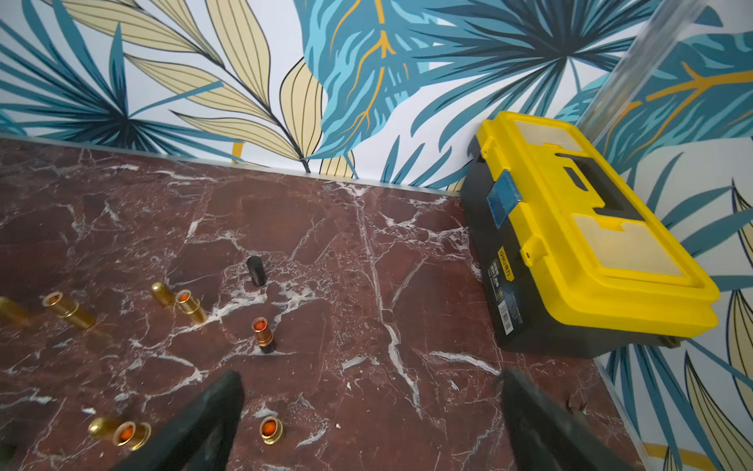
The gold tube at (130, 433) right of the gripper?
No.
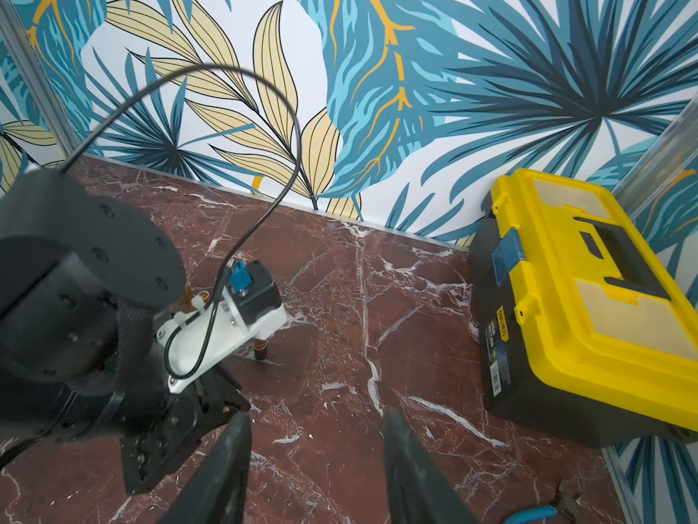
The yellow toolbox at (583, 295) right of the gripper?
Yes.
